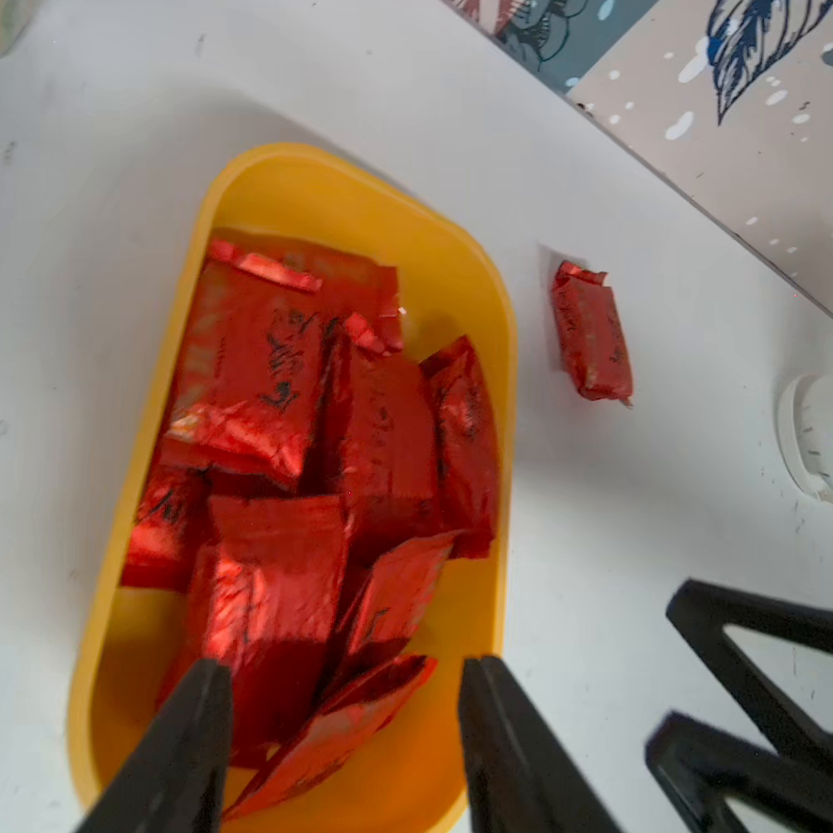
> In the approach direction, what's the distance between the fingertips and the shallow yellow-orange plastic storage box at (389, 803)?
The shallow yellow-orange plastic storage box at (389, 803) lies ahead of the gripper tips, along the gripper axis, by 6.2 centimetres.
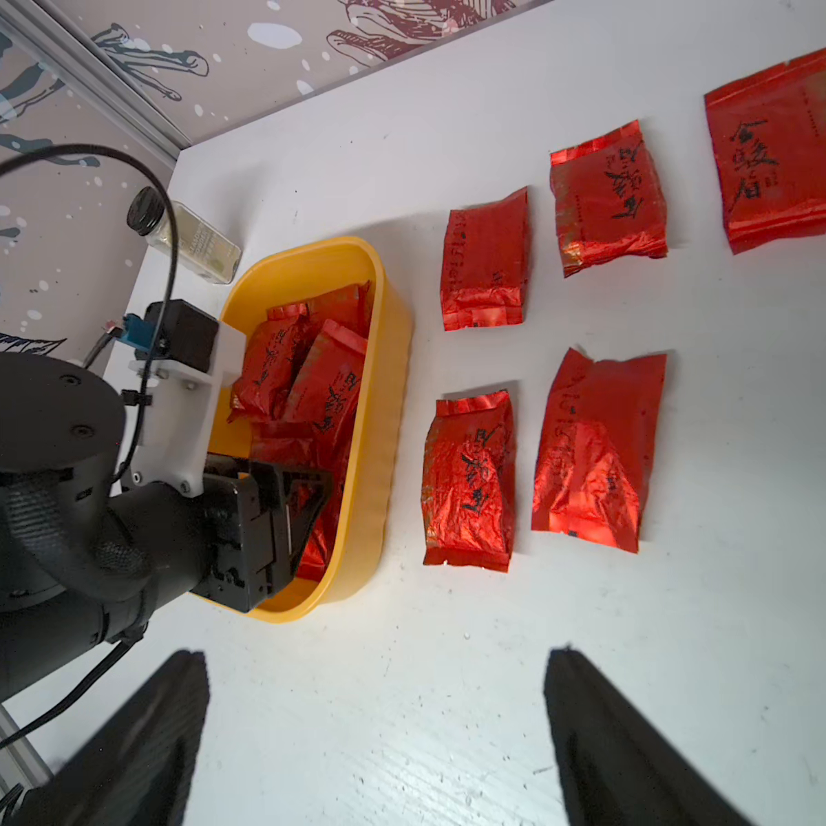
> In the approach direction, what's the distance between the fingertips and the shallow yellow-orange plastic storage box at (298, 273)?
The shallow yellow-orange plastic storage box at (298, 273) lies ahead of the gripper tips, along the gripper axis, by 32.4 centimetres.
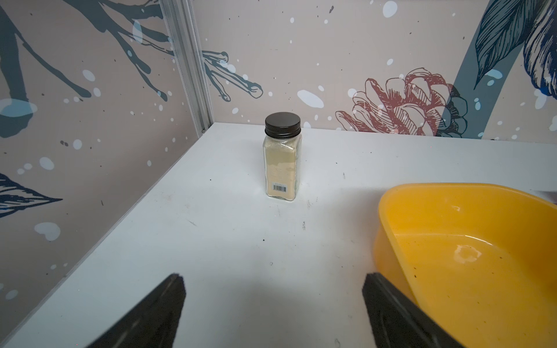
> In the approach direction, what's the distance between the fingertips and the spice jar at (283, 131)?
The spice jar at (283, 131) lies ahead of the gripper tips, along the gripper axis, by 14.6 centimetres.
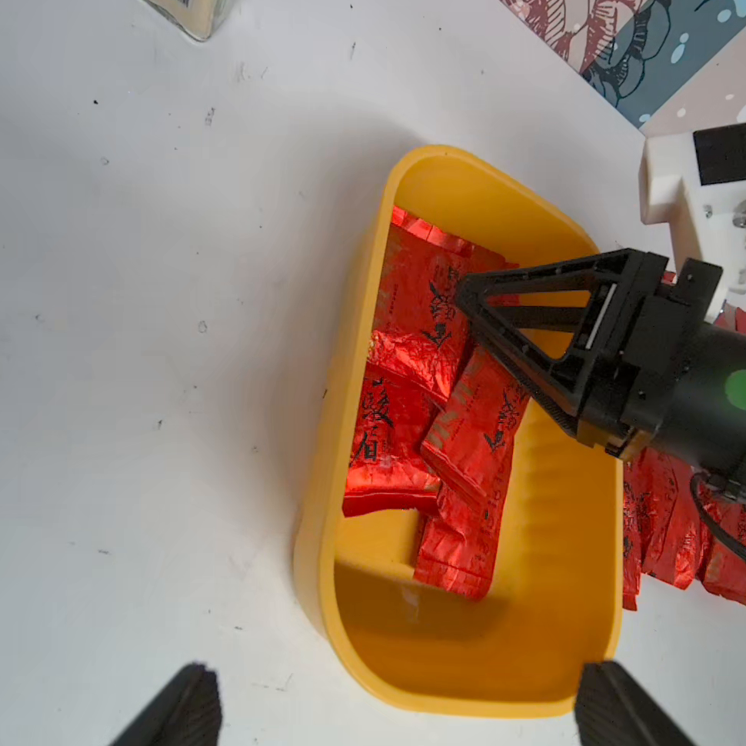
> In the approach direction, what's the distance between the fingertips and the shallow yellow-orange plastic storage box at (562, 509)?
The shallow yellow-orange plastic storage box at (562, 509) lies ahead of the gripper tips, along the gripper axis, by 17.1 centimetres.
